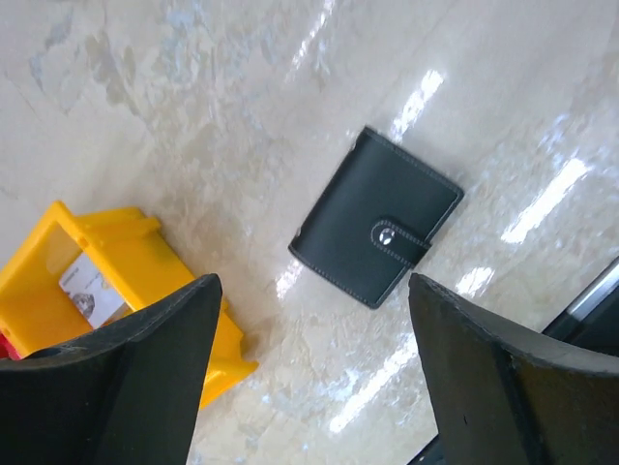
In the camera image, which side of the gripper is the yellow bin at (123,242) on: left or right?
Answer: left
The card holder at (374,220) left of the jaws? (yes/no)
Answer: no
